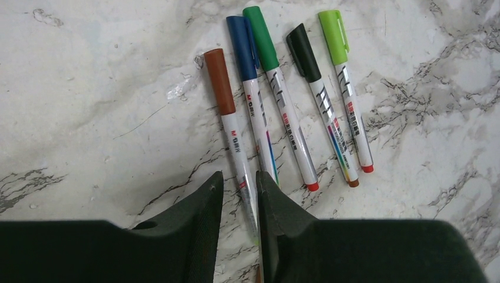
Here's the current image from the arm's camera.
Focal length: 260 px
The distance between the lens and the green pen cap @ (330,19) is 19.2 cm.
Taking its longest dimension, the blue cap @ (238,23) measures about 4.0 cm.
